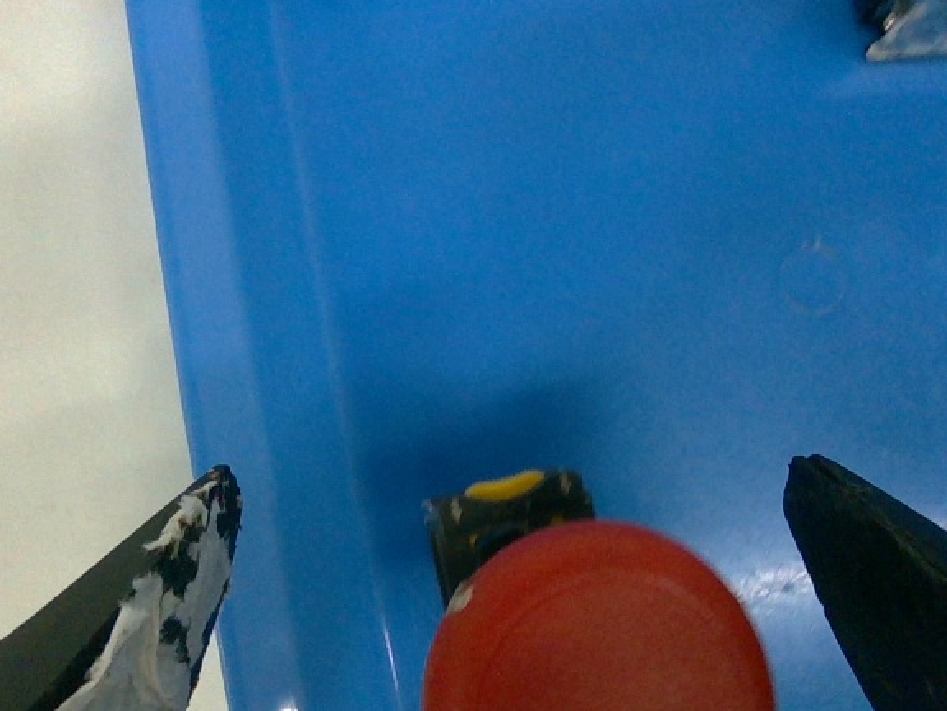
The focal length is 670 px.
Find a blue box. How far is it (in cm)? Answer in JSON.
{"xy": [581, 198], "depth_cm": 15.2}
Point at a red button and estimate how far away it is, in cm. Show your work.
Position in the image: (595, 618)
Edge pixels: (444, 618), (747, 618)
Apparent size = 747 - 444 = 303 px
Actual size: about 3.1 cm
Depth = focal length * actual size / apparent size = 670 * 3.1 / 303 = 6.9 cm
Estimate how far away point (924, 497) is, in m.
0.149
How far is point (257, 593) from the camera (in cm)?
11.5
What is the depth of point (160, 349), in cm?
15.0
